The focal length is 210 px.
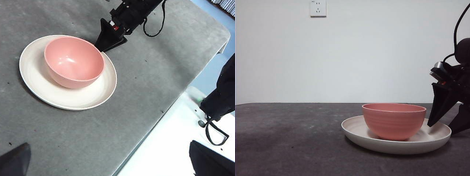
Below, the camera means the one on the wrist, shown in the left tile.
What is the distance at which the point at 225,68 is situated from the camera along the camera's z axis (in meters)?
0.479

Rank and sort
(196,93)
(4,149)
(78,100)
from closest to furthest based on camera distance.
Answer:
(4,149), (78,100), (196,93)

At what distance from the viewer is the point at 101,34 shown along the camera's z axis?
52.2 centimetres

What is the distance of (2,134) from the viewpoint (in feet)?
1.124

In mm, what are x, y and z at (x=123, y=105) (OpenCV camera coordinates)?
(14, 38, 476)

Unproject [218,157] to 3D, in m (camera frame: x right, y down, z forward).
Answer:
(0.046, 0.032, 0.098)

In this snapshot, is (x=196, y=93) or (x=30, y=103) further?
(x=196, y=93)

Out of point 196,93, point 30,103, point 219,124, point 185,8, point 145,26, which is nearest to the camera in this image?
point 30,103

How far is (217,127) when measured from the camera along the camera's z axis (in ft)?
1.743

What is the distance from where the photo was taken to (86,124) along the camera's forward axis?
1.350 ft

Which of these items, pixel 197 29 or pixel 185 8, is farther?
pixel 185 8

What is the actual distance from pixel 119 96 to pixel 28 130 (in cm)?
21.0

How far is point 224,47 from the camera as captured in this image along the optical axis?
2.737 feet

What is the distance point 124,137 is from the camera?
42.5 cm

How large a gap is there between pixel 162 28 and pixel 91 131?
18.78 inches

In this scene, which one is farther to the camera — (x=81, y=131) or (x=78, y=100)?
(x=78, y=100)

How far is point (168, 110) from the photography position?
51.6 centimetres

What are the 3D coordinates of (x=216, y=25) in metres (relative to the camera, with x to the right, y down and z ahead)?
(0.400, -0.255, 0.899)

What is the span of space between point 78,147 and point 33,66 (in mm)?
192

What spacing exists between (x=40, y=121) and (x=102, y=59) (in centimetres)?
18.0

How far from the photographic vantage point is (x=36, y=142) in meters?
0.356

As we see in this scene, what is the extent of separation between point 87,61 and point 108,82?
0.067m

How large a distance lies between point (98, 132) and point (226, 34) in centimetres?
73.1
